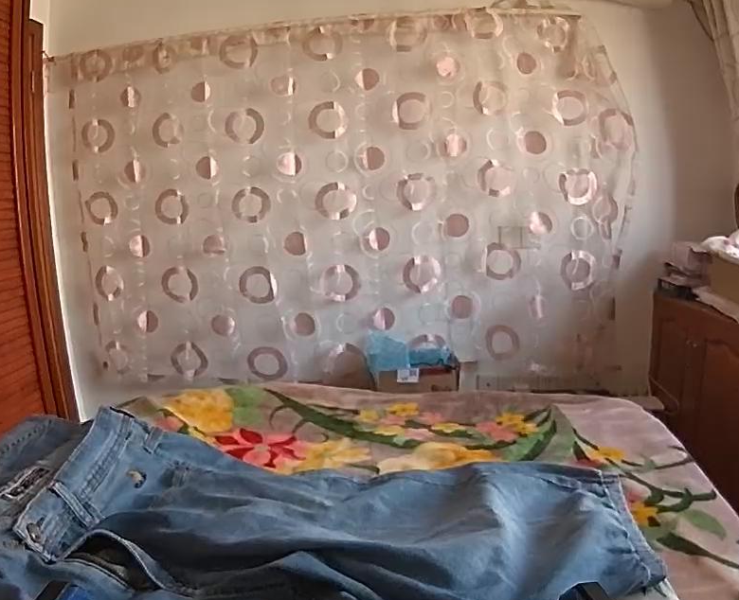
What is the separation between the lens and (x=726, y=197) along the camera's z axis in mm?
1997

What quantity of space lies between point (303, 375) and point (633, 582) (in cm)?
191.8

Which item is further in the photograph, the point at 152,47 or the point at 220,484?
the point at 152,47

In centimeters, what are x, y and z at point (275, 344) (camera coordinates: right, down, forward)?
(-34.9, 16.4, 217.6)

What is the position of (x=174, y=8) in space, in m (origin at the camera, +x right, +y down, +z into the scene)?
(-0.731, -1.217, 2.089)

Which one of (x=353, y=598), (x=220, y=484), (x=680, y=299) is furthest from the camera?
(x=680, y=299)

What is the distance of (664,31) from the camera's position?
196.8 cm

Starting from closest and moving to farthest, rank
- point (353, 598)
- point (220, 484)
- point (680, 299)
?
1. point (353, 598)
2. point (220, 484)
3. point (680, 299)

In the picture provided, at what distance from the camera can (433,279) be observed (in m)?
2.134

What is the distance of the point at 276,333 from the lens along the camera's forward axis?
7.127ft

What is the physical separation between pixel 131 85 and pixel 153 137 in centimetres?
25.8

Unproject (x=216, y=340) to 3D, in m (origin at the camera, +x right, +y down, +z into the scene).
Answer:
(-0.577, 0.143, 2.187)

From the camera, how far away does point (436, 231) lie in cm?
211.5

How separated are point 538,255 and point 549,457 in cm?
115.9

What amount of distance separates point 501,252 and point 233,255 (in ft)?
3.189

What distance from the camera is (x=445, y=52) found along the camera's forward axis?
205.9cm

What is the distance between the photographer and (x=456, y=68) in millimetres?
2058

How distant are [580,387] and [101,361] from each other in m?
1.878

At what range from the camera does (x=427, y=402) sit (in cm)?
140.0

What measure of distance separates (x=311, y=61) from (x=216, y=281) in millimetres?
912

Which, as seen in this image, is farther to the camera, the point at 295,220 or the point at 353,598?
the point at 295,220

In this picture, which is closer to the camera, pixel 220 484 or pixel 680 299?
pixel 220 484

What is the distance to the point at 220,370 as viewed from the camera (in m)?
2.194
